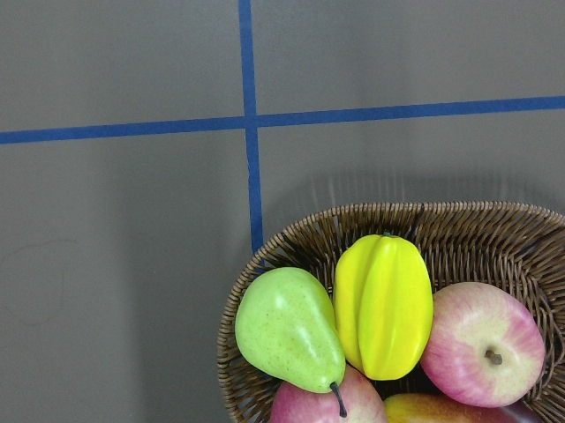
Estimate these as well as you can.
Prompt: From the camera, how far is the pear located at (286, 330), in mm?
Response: 264 millimeters

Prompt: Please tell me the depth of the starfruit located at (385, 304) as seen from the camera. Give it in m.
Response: 0.273 meters

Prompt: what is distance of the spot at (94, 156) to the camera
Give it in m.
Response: 0.344 meters

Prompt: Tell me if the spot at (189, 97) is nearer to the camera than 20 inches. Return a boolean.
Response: True

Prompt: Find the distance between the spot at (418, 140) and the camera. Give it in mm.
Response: 334 millimeters

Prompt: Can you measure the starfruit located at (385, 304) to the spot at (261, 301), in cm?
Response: 8.3 centimeters

